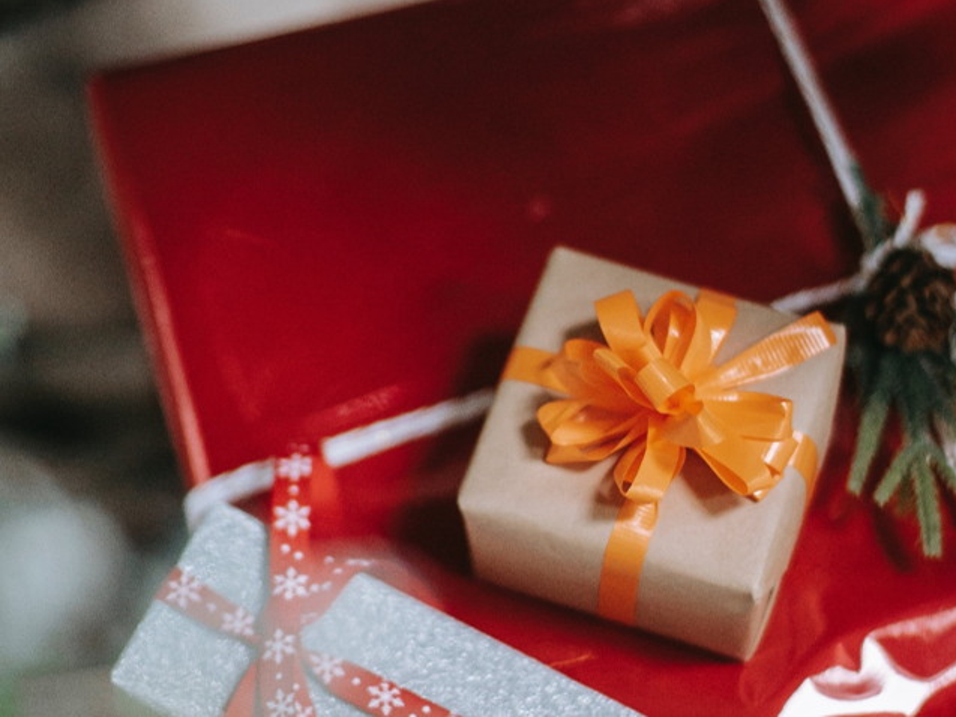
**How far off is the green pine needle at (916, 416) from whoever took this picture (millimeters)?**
450 millimeters

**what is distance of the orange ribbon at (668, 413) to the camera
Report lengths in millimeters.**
412 millimeters

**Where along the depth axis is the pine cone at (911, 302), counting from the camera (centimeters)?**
45.2 centimeters

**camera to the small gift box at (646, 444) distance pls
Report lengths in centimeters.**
41.4 centimeters

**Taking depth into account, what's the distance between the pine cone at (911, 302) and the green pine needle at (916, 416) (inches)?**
1.3 inches

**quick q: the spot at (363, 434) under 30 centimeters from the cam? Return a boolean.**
false

